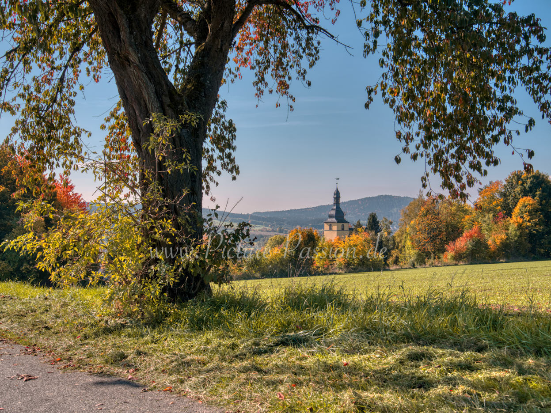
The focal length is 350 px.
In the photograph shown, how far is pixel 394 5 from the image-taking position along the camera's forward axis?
609 centimetres

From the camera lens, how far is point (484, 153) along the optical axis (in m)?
6.55

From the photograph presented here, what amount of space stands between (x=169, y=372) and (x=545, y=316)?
431 centimetres

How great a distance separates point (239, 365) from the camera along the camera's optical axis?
360 cm

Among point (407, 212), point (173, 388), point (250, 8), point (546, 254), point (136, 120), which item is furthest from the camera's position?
point (407, 212)

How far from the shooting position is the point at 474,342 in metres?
3.71

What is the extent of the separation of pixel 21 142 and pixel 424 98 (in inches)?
376

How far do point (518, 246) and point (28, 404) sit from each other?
55.4 m

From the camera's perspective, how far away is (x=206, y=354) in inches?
156

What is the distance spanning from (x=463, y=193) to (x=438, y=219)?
172 ft

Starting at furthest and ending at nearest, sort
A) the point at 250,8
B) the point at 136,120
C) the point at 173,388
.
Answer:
1. the point at 250,8
2. the point at 136,120
3. the point at 173,388

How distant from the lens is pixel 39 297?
25.8ft

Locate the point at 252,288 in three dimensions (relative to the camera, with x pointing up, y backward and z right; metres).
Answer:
(-1.64, -7.07, -0.45)

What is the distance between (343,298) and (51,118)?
8.45 meters

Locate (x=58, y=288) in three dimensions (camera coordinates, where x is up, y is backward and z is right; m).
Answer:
(-2.42, -10.48, -6.37)

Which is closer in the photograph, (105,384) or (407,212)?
(105,384)

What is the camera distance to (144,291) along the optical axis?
213 inches

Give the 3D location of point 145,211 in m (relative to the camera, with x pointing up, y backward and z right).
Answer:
(-0.08, -5.71, -2.08)

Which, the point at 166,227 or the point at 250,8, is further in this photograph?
the point at 250,8

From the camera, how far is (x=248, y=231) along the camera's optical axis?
6027 millimetres

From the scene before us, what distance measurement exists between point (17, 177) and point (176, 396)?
9.93 m

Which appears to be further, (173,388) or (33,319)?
(33,319)

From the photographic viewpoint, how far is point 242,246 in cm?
607
